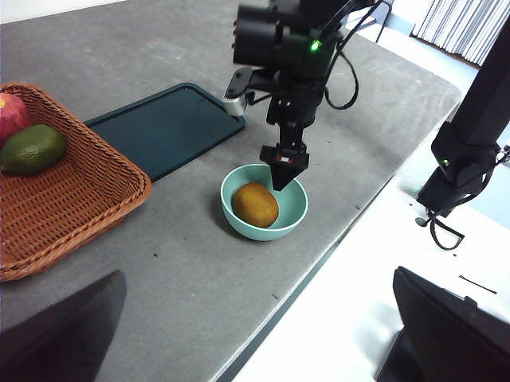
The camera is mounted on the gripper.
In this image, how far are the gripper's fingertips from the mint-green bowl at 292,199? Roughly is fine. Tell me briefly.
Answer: 0.40 m in a straight line.
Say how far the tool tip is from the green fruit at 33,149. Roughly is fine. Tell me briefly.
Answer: I'd put it at 0.45 m.
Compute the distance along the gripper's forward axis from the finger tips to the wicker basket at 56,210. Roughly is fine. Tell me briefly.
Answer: Still 0.31 m.
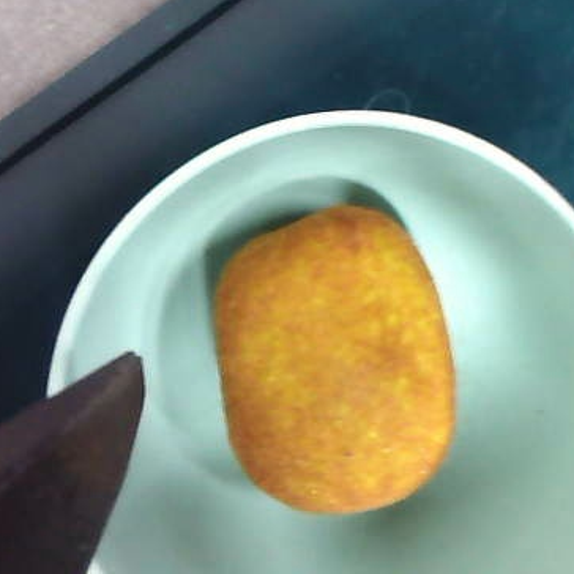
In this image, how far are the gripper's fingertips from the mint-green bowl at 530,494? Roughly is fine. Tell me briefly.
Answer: 0.07 m in a straight line.
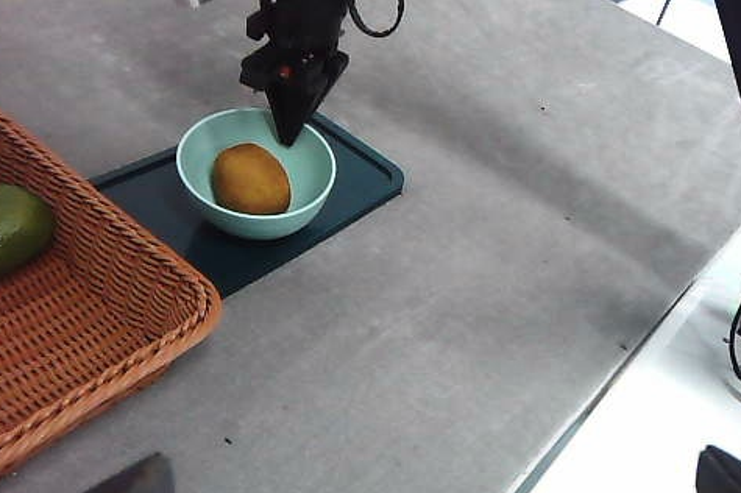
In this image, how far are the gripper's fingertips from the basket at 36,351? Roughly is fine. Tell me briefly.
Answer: 0.42 m in a straight line.
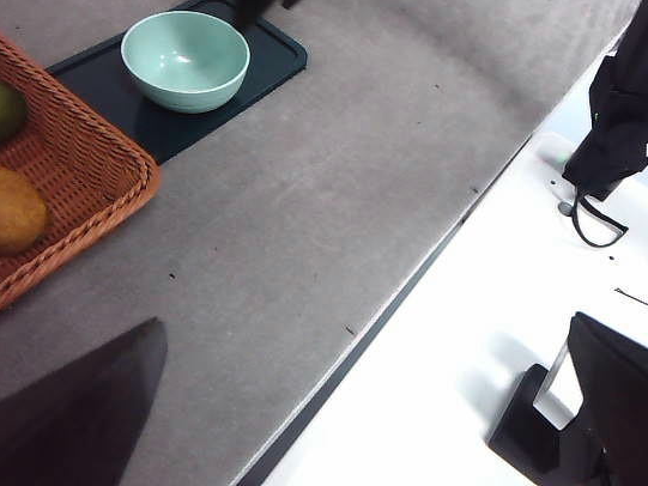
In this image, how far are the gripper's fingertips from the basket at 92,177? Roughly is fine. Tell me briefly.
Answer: 0.44 m in a straight line.
